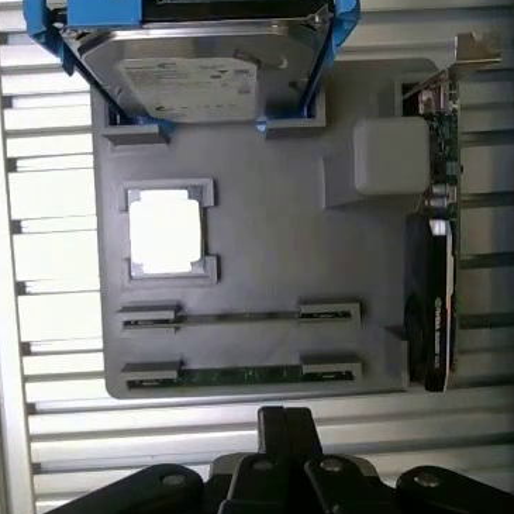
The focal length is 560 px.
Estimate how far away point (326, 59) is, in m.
0.229
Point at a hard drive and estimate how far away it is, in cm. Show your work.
Pixel: (192, 52)
Opposite edges: (49, 49), (340, 44)
Span in pixels = √((340 − 49)² + (49 − 44)²) = 291 px
Real span ≈ 11.2 cm
Depth = focal length × real span ÷ span in pixels = 560 × 11.2 ÷ 291 = 21.6 cm
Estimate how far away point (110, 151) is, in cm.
34.6
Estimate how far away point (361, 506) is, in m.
0.090
